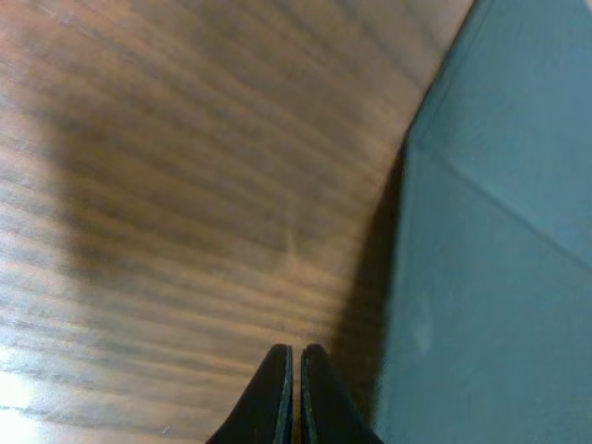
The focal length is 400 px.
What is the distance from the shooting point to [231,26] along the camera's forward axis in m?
0.095

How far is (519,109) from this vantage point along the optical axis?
0.491ft

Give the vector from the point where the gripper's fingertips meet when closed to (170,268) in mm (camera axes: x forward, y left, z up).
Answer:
(11, 32, 22)

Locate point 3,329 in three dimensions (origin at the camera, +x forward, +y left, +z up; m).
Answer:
(0.091, 0.068, -0.025)

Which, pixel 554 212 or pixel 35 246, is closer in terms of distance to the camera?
pixel 35 246

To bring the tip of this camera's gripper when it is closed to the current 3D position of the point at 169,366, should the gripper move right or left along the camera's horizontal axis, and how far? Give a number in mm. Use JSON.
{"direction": "left", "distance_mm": 35}

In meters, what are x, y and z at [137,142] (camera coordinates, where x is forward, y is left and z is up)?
(0.093, 0.037, 0.018)

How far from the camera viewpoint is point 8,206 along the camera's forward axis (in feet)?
0.278

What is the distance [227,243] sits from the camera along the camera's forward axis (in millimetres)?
112

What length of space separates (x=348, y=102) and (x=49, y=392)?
0.112 meters

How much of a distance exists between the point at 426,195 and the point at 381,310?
0.149 feet

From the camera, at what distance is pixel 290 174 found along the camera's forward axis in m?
0.114

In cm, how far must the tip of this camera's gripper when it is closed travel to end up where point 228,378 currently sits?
4.0

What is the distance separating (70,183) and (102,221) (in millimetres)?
11

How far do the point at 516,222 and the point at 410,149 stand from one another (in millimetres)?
71

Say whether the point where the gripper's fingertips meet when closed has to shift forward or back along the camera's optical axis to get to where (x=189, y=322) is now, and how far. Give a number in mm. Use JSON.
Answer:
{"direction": "forward", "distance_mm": 19}

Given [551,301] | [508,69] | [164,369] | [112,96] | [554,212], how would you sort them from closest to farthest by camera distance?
[112,96]
[164,369]
[508,69]
[554,212]
[551,301]

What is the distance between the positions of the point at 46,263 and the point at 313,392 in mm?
68

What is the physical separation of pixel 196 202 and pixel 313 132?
38 millimetres

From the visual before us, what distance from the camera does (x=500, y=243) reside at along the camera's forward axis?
0.548 ft

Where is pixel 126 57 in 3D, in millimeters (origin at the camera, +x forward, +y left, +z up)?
(87, 37, 36)

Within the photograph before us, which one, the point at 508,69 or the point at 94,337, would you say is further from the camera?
the point at 508,69

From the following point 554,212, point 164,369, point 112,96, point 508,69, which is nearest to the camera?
point 112,96

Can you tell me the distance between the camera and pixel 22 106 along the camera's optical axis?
0.265 feet

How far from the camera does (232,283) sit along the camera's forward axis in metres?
0.117

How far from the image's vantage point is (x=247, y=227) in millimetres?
113

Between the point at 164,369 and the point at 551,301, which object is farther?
the point at 551,301
